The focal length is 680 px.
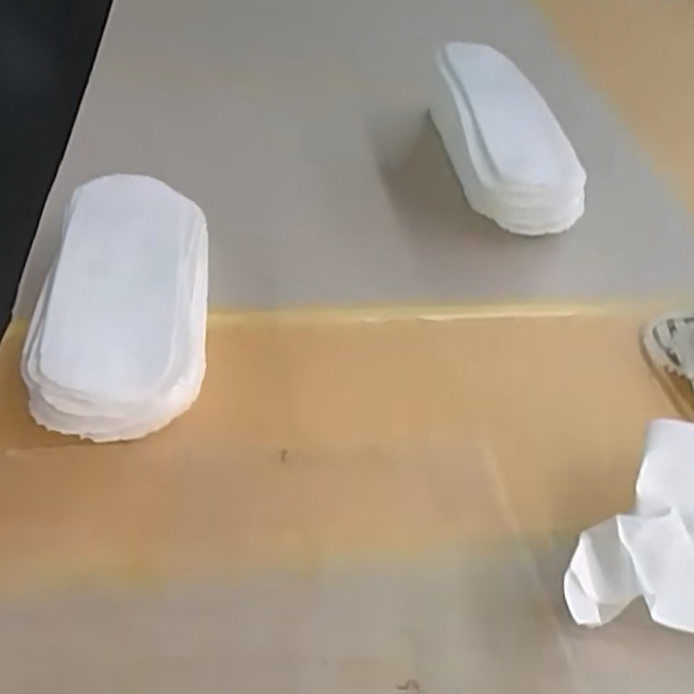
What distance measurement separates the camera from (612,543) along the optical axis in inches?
12.22

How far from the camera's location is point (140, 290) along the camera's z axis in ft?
1.29

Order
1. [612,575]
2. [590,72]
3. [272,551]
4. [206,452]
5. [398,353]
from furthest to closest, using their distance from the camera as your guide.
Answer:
[590,72] > [398,353] > [206,452] > [272,551] > [612,575]

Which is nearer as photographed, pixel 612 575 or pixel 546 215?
pixel 612 575

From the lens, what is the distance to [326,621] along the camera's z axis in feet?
1.04

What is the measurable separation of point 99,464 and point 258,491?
0.280ft

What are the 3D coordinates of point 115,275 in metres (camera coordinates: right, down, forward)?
(-0.137, -0.042, 0.401)

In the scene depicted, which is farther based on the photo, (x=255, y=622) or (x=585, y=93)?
(x=585, y=93)

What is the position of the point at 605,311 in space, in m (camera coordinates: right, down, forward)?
(0.184, -0.025, 0.484)

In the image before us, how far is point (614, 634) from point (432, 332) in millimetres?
216

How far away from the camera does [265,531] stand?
0.34m

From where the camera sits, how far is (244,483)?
0.36m

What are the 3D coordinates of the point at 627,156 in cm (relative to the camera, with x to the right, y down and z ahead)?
(45.4, -30.9, 110.3)

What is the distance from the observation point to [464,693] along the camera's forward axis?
0.979ft

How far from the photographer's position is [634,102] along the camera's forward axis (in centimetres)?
102.7

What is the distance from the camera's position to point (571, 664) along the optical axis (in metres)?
0.31

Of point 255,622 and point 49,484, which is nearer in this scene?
point 255,622

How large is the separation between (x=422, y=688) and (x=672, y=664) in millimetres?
117

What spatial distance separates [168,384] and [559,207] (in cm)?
30.7

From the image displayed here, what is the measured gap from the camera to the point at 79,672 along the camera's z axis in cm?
29.3

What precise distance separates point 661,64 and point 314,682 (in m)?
0.99

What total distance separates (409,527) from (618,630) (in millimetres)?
109

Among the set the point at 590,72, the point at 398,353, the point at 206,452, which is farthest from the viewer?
the point at 590,72
